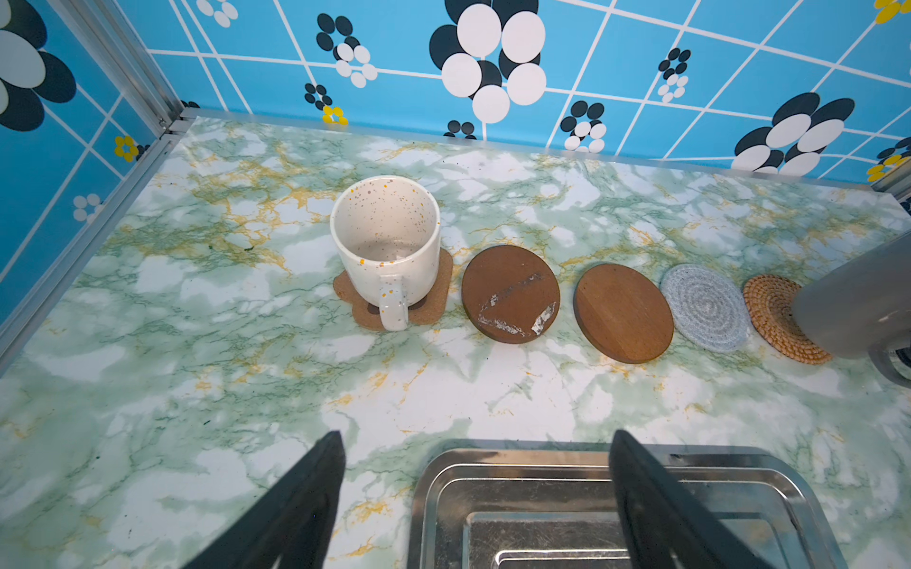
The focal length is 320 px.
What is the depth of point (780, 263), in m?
0.43
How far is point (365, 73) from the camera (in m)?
0.44
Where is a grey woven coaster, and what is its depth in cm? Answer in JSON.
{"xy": [703, 295], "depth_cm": 38.0}
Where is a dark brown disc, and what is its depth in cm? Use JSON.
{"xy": [510, 291], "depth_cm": 34.8}
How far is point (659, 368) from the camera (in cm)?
33.4
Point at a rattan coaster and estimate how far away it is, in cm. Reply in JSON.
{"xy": [770, 291], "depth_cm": 39.7}
